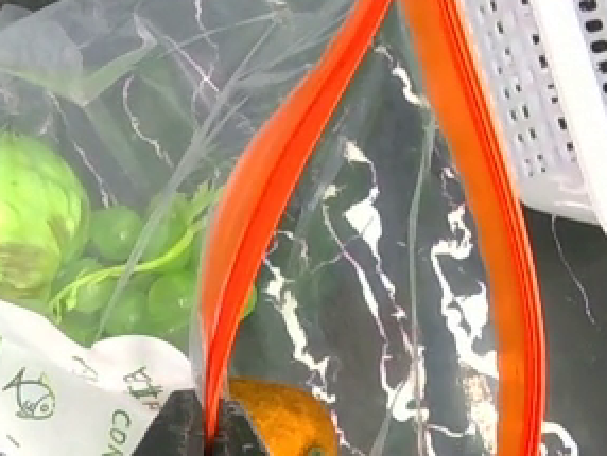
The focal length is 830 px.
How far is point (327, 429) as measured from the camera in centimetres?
26.4

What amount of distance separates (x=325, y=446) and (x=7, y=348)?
128 millimetres

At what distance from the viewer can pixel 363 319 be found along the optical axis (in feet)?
1.135

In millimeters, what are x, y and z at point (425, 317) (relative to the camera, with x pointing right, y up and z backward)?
(51, -38, -355)

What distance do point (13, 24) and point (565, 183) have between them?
0.701ft

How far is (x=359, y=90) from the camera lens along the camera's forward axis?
359 millimetres

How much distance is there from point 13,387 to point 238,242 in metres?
0.200

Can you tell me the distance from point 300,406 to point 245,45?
164 millimetres

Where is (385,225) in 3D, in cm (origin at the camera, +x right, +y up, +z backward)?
(3.4, 0.0, -35.5)

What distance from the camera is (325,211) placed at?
1.139 feet

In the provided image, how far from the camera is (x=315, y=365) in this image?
13.25 inches

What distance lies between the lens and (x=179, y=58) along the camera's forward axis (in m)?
0.343

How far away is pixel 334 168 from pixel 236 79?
0.055m

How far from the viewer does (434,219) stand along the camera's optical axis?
362mm

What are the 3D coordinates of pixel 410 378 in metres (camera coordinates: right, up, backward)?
(0.045, -0.064, -0.349)

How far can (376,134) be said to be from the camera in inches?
14.12

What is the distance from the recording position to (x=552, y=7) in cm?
26.7
